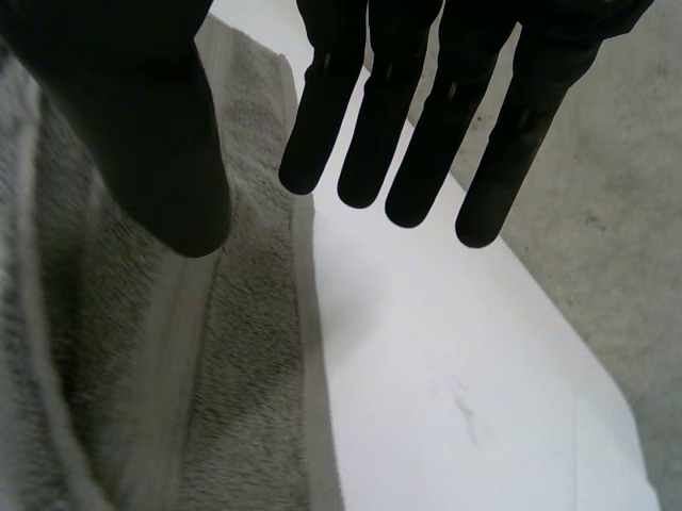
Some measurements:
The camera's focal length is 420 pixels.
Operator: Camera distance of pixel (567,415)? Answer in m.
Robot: 0.402 metres
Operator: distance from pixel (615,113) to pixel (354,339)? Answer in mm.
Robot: 490 millimetres
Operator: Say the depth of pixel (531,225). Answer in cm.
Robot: 59.3 centimetres
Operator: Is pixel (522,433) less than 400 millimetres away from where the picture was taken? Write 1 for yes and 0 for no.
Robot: 1
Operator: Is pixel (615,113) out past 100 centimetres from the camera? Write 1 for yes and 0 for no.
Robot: 0
